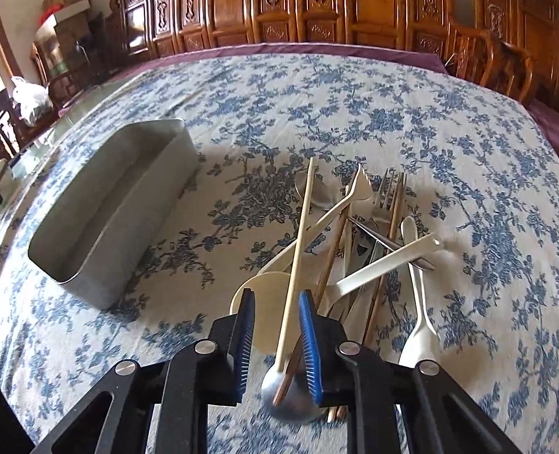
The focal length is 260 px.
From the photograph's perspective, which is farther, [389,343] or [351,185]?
[351,185]

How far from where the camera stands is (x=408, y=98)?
0.344 m

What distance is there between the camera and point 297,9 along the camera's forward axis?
34.69 inches

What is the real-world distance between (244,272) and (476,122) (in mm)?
406

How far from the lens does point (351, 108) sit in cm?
32.9

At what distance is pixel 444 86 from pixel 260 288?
0.506 meters

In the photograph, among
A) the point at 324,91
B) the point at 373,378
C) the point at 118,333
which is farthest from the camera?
the point at 324,91

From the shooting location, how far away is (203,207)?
24.5cm

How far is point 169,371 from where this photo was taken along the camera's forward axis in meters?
0.063

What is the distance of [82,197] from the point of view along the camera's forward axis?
0.243 meters

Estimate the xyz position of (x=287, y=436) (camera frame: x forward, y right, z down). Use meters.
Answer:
(0.123, 0.005, 0.128)

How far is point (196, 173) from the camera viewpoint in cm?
27.8

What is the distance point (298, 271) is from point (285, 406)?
0.089 metres

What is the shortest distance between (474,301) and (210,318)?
20.3 centimetres

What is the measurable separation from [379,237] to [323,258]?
0.046 m

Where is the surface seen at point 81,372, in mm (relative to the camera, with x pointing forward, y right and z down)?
(151, -170, 124)

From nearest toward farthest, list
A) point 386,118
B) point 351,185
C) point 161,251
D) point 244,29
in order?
point 161,251, point 351,185, point 386,118, point 244,29

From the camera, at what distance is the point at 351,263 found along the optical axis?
7.35 inches

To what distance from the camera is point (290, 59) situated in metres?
0.491

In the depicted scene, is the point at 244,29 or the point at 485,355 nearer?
the point at 485,355

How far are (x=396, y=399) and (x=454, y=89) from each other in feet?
1.767

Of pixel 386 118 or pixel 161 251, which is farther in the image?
pixel 386 118

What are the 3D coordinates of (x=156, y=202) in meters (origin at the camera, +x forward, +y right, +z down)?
(0.225, -0.114, -0.024)
